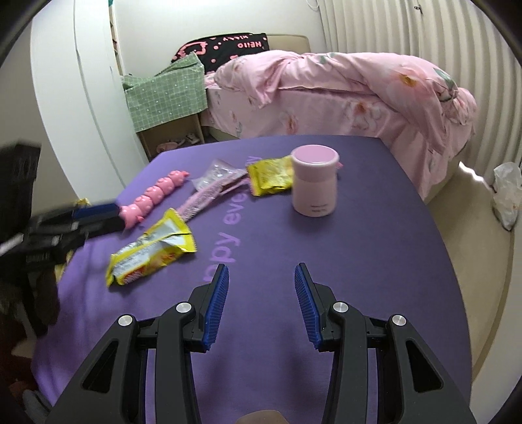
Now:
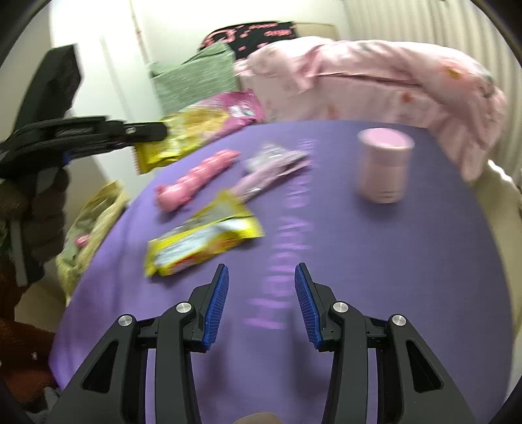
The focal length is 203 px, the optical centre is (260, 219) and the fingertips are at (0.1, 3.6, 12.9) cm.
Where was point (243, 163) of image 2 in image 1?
[192, 183]
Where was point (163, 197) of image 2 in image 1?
[123, 215]
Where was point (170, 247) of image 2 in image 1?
[124, 260]
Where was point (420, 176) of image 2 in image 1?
[363, 187]
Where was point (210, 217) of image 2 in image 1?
[157, 234]
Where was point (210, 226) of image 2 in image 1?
[156, 242]
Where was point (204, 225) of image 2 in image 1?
[152, 241]
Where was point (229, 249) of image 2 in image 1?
[170, 262]
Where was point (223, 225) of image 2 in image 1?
[166, 241]
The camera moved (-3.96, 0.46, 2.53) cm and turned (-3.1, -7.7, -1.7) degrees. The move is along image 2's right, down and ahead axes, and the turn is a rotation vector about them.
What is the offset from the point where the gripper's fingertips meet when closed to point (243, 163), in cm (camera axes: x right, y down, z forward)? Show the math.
Match in image 1: (192, 183)
Lens distortion: too large to triangulate
Depth ≈ 30.0 cm
Right of the camera ≈ -2.6 cm
Down from the camera ≈ -8.5 cm
Offset = (right, down, depth) − fingertips = (-2.6, -8.5, 30.0) − (0.1, 3.6, 12.9) = (-2.7, -12.1, 17.1) cm
Would the fingertips close on that exact spot? no
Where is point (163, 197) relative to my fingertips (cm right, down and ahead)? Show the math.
Match in image 1: (123, 215)
Lens distortion: too large to triangulate
Depth ≈ 23.3 cm
Right of the camera ≈ -12.1 cm
Down from the camera ≈ -2.8 cm
Offset = (right, down, depth) − fingertips = (-12.1, -2.8, 23.3) − (0.1, 3.6, 12.9) = (-12.2, -6.4, 10.4) cm
Would the fingertips close on that exact spot? no
